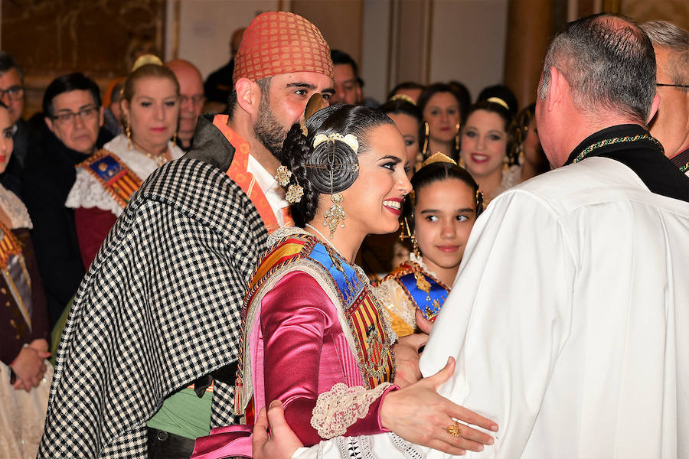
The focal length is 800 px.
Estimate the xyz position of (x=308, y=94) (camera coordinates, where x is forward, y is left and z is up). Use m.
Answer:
(2.84, 0.13, 0.48)

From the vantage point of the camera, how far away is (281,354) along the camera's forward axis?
5.73 ft

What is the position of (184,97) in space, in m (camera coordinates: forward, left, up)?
(5.33, 1.07, 0.88)

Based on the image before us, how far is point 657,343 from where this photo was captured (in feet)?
5.32

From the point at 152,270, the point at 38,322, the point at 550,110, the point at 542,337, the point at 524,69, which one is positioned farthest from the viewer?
the point at 524,69

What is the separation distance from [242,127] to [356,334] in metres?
1.10

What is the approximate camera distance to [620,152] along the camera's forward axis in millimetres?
1770

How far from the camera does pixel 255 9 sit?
8.30 m

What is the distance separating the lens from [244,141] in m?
2.78

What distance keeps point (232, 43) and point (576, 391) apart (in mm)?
5422

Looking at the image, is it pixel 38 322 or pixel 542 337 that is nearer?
pixel 542 337

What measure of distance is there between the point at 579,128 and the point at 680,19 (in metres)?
5.83

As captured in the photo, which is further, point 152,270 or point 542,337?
point 152,270

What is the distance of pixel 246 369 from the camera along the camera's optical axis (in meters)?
2.00

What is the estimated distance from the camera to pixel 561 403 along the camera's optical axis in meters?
1.61

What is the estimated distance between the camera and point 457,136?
4.87 m

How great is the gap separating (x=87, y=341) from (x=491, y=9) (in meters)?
8.73

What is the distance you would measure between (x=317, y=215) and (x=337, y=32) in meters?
7.20

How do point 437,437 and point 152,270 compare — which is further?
point 152,270

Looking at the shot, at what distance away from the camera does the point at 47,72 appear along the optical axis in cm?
776

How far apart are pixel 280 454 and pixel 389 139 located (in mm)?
896

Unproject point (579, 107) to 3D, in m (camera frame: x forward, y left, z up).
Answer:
(1.83, -0.54, 0.28)

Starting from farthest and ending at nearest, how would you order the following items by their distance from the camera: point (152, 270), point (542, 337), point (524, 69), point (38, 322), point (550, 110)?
point (524, 69) → point (38, 322) → point (152, 270) → point (550, 110) → point (542, 337)
